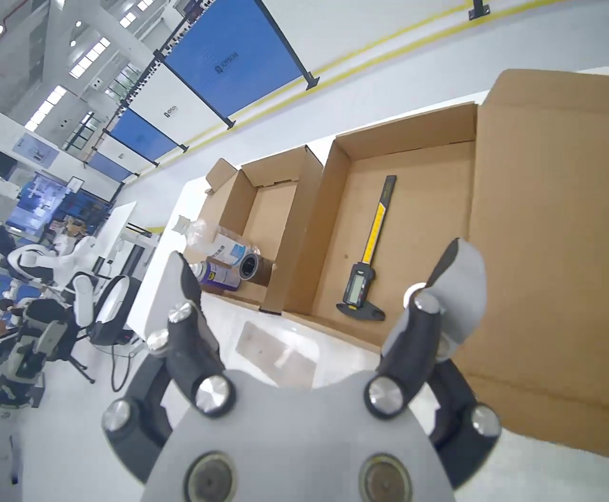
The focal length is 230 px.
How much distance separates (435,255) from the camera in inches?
11.63

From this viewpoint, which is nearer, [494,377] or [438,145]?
[494,377]

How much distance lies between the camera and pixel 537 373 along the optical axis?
16.7 centimetres

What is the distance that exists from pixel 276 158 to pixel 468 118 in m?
0.344

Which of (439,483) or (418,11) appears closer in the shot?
(439,483)

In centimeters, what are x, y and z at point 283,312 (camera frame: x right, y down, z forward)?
(-2.8, 10.1, 32.3)

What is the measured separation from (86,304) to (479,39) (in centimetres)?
383.3

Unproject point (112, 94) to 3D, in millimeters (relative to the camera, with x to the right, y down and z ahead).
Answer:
(-3959, -3037, 4376)

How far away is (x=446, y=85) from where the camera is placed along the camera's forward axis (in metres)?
1.359

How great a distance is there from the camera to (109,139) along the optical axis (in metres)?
4.259

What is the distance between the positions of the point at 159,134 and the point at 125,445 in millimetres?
5013

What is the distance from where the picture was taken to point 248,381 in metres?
0.061

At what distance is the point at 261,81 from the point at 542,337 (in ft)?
10.168

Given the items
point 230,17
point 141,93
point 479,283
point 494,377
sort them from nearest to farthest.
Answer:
point 479,283 → point 494,377 → point 230,17 → point 141,93

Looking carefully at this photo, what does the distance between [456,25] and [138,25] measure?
16.355 ft

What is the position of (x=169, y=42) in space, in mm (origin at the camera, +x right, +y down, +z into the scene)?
(-1439, -2134, 2271)

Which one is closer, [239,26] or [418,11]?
[418,11]

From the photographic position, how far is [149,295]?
0.767 metres

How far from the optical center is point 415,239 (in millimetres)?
318

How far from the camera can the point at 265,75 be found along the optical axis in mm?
2452

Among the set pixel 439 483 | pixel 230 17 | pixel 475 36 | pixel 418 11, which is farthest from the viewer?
pixel 230 17

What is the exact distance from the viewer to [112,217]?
248.1 cm

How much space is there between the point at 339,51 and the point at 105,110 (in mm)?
5237
